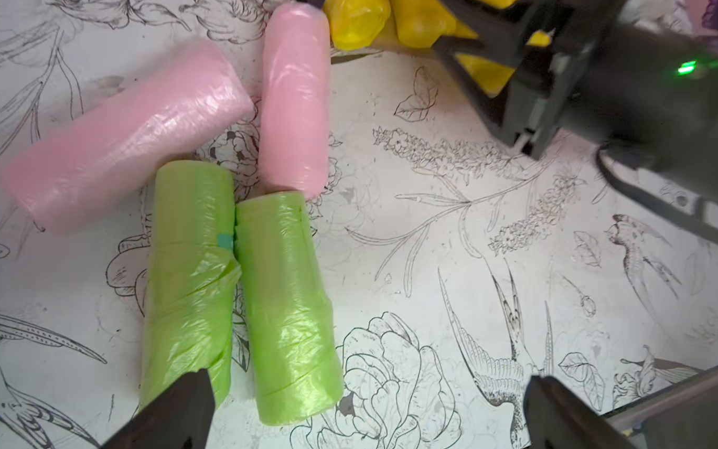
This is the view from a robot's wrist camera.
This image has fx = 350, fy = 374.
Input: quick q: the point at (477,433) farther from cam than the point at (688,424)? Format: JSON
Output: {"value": false}
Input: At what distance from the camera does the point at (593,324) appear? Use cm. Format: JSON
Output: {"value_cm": 38}
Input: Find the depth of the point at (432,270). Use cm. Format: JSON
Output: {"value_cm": 32}
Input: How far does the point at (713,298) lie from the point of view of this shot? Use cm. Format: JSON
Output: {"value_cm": 46}
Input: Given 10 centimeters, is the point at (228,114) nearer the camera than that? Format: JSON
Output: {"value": false}
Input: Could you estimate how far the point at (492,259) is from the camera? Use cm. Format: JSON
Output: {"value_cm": 35}
